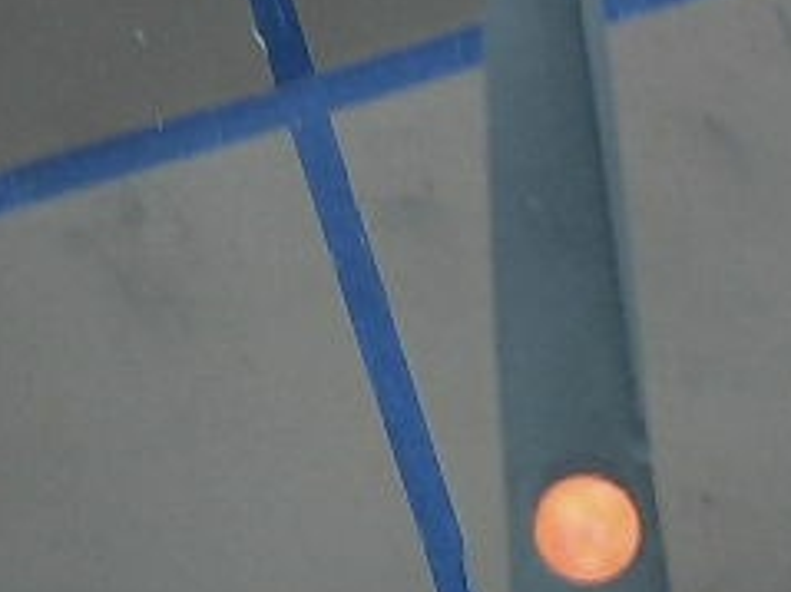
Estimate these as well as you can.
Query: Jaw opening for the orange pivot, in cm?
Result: 1.1 centimeters
